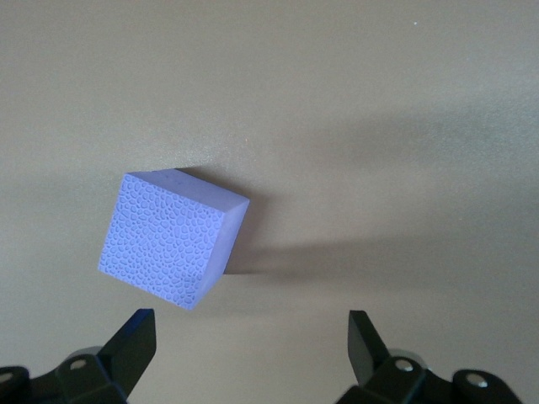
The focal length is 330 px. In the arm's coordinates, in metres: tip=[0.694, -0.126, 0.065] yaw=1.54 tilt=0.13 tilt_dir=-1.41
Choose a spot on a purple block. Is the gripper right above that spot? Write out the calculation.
Purple block: at (174, 223)
Spot straight below the gripper: (270, 281)
Gap right in the image ≈ -0.041 m
Gap up in the image ≈ 0.052 m
Image right, in the arm's axes = (cos(yaw), sin(yaw)) = (cos(1.54), sin(1.54)) = (0.031, 1.000)
Image up, in the arm's axes = (-sin(yaw), cos(yaw)) = (-1.000, 0.031)
Move = gap right * image right + gap up * image up = -0.041 * (0.031, 1.000) + 0.052 * (-1.000, 0.031) = (-0.053, -0.039) m
Goal = tip + move = (0.694, -0.126) + (-0.053, -0.039) = (0.641, -0.165) m
Distance to move = sqrt((-0.053)^2 + (-0.039)^2) = 0.066 m
Lined up (within 0.02 m)? 0.066 >= 0.02, so no
